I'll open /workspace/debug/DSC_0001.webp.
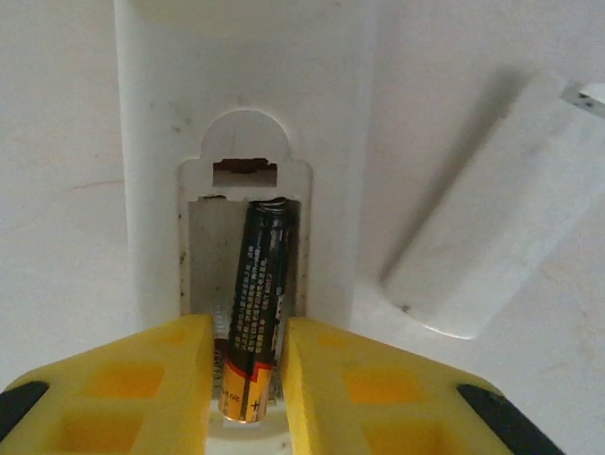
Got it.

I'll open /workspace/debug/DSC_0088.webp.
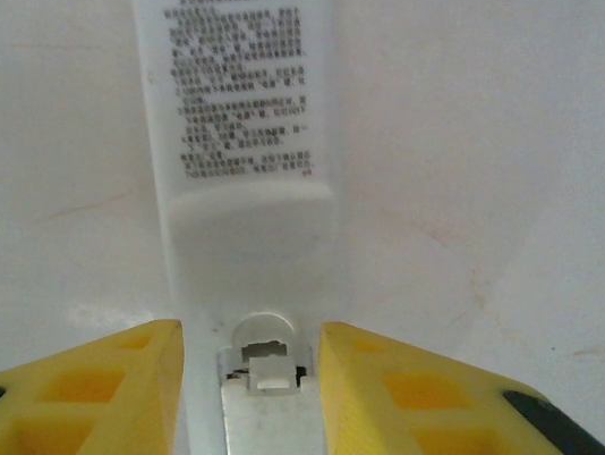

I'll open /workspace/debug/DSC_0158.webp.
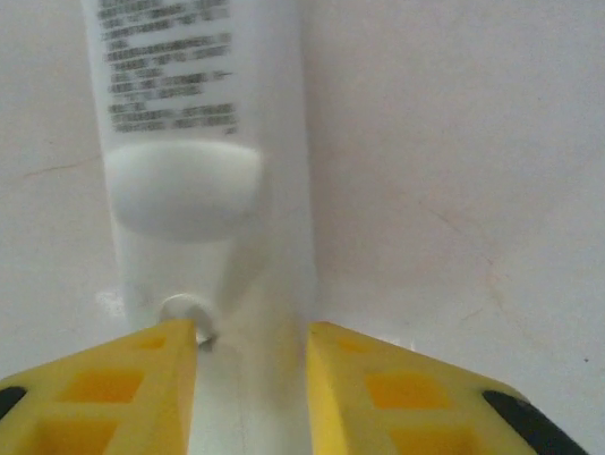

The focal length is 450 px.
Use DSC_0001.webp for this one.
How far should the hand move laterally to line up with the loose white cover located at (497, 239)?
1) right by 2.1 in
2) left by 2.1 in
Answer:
1)
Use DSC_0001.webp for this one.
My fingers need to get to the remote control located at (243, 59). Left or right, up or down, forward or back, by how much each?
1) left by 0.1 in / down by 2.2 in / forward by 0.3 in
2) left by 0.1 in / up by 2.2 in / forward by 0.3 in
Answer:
2)
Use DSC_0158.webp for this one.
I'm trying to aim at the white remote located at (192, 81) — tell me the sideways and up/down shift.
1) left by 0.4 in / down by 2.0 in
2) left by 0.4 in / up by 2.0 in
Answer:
2)
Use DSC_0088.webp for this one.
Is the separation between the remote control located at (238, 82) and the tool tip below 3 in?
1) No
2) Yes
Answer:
2)
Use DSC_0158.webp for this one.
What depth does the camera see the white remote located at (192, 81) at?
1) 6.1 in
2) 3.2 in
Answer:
2)
